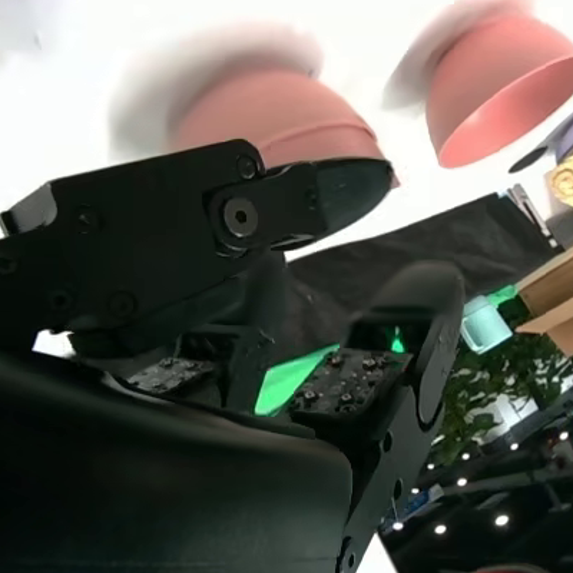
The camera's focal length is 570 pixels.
Query: Let's figure out how wide the pink bowl near (x=513, y=69) is. (Unit: meters) Format: JSON
Result: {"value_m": 0.096}
Query: In this picture, how far from the camera is the pink bowl near (x=513, y=69) in meters? Format: JSON
Result: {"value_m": 0.317}
